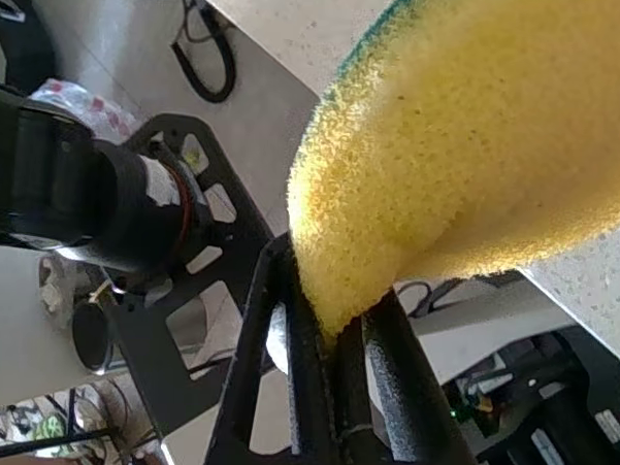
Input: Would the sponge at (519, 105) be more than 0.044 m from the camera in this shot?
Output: yes
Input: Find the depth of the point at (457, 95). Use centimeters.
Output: I'd say 9.1 cm.
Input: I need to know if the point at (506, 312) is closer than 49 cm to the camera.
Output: no
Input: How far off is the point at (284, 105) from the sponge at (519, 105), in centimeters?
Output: Close to 149.6 cm.
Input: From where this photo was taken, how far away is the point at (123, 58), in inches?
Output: Maybe 76.4 in.
